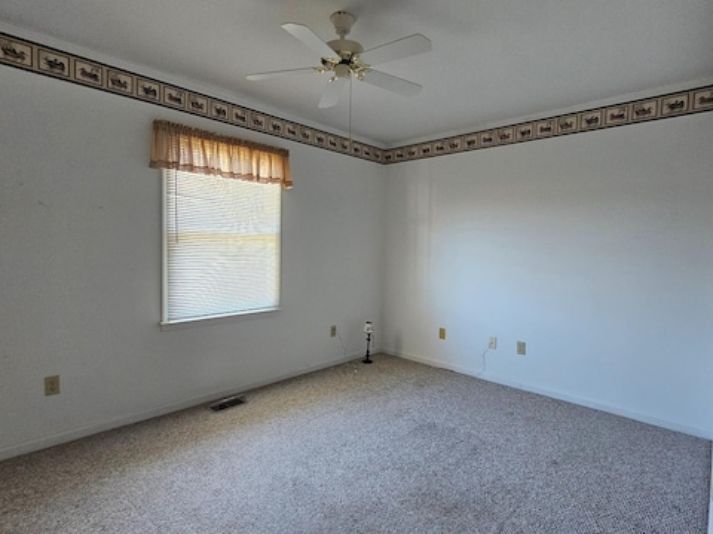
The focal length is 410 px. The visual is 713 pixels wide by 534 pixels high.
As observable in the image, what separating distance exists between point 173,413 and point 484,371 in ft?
9.09

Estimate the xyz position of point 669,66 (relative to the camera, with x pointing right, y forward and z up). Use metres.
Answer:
(2.02, 2.66, 1.30)

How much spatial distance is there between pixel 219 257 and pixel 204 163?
29.1 inches

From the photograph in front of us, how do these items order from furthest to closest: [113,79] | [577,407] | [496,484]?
[577,407] > [113,79] > [496,484]

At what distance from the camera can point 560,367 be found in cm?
352

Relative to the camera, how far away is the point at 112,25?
233 cm

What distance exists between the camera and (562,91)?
3097mm

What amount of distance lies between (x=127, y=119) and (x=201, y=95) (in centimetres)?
60

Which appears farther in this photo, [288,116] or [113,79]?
[288,116]

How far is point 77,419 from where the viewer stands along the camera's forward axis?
2.65 meters

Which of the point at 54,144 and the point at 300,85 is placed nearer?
the point at 54,144

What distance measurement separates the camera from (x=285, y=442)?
268 cm

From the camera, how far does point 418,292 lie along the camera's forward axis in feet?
14.9

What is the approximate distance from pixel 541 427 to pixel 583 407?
0.66 m

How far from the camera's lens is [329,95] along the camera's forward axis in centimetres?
256

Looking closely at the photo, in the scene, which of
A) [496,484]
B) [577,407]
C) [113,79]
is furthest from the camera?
[577,407]

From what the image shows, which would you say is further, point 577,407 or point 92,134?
point 577,407

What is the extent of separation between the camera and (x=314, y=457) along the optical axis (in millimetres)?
2508

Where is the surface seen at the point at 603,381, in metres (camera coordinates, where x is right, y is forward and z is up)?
(1.99, 3.31, -0.93)

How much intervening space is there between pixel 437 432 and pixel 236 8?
286 cm

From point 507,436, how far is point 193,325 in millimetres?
2426

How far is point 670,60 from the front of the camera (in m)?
2.58

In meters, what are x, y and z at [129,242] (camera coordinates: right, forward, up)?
(-1.57, 2.85, 0.17)
